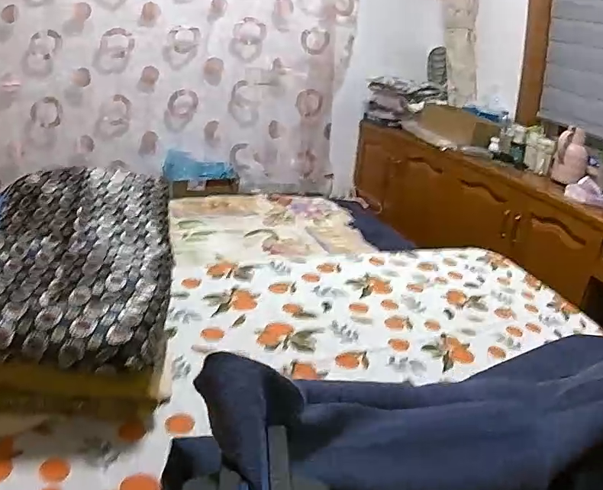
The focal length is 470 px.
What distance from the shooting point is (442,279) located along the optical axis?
56.8 centimetres

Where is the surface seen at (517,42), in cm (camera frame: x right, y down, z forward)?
(99.5, -96.6, 186.5)

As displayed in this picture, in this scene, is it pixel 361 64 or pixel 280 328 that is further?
pixel 361 64

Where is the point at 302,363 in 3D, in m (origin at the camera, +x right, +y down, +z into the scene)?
(0.001, 0.098, 0.382)

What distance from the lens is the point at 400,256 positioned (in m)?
0.619

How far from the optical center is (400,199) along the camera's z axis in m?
2.144

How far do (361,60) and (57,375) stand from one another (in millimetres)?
2276

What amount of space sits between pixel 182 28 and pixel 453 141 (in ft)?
4.084

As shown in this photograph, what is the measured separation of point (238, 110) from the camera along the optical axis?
2.104 metres

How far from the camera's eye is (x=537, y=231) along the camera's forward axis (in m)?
1.456

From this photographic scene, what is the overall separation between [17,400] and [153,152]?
1896 millimetres

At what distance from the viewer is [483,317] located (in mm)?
494

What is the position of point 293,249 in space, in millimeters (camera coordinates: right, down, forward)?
(-22, 11, 1278)

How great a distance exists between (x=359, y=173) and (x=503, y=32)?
1059mm

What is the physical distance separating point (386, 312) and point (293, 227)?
0.968 meters

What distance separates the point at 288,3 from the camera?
1996mm

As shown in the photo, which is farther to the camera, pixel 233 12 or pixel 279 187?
pixel 279 187

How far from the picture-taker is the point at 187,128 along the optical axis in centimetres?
204.2

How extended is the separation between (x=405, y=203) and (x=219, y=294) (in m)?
1.746

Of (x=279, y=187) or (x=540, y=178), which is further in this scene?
(x=279, y=187)

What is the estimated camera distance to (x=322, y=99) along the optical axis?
2.238 meters

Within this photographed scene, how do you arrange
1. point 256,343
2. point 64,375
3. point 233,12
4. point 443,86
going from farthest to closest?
1. point 443,86
2. point 233,12
3. point 256,343
4. point 64,375

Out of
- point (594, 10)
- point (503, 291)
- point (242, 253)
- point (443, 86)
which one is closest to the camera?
point (503, 291)
